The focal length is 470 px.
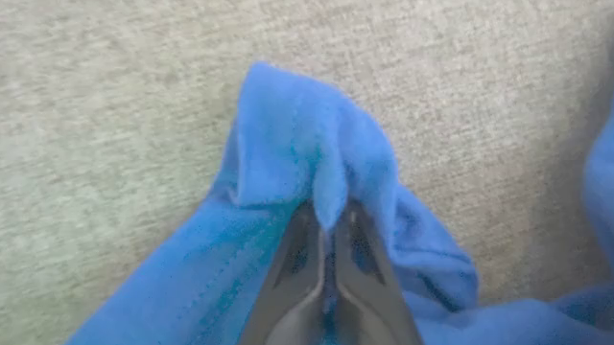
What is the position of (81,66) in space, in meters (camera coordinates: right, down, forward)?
(-0.052, -0.025, 0.109)

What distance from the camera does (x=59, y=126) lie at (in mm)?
109

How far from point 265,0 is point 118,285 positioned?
3.01 inches

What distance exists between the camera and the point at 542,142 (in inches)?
4.67

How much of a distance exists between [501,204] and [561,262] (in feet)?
0.07

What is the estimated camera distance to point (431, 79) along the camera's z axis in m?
0.12

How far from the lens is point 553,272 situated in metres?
0.12

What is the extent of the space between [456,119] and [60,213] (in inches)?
3.88

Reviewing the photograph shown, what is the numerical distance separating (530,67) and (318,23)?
2.14 inches

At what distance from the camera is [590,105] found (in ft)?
0.39

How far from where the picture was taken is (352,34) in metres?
0.11

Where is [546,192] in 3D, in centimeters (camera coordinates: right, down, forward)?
(6.2, 0.5, 11.9)

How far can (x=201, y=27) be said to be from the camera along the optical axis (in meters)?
0.11

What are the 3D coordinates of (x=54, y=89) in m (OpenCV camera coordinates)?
(-0.058, -0.019, 0.109)

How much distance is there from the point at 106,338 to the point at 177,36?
69mm

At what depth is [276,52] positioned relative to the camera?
0.368ft

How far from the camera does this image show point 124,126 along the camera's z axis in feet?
0.36
